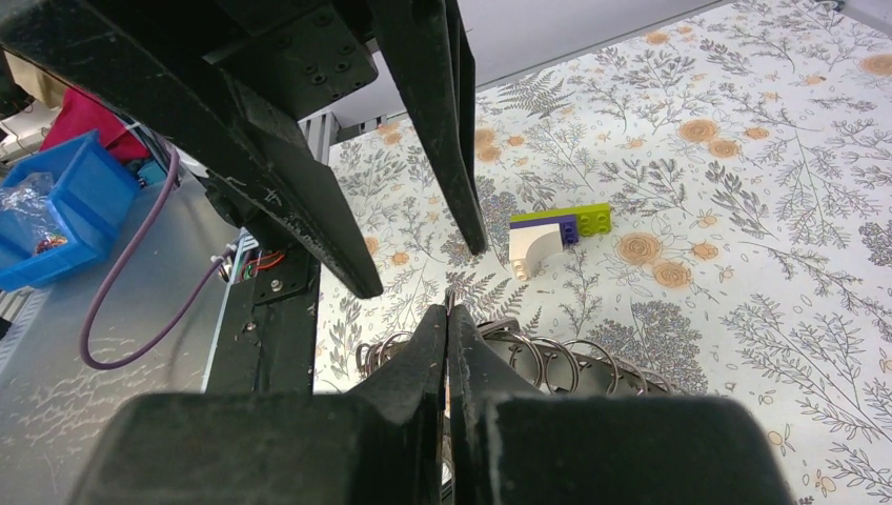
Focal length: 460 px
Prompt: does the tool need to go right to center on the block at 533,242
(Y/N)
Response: Y

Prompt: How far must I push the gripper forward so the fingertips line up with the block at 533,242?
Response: 8.1 inches

